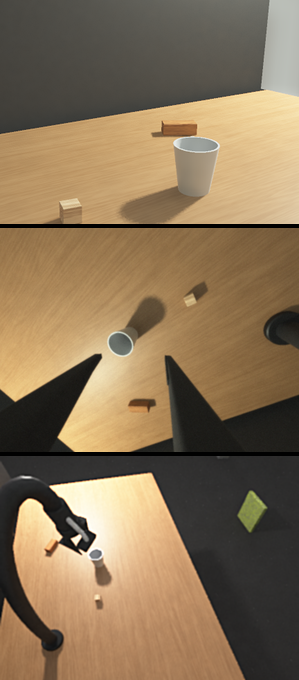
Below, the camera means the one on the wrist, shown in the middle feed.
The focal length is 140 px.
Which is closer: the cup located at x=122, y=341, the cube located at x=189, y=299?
The cube
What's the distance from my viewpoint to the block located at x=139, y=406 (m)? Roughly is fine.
~0.56 m
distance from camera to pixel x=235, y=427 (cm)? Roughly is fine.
~52 cm
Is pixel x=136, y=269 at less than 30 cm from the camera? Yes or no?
No
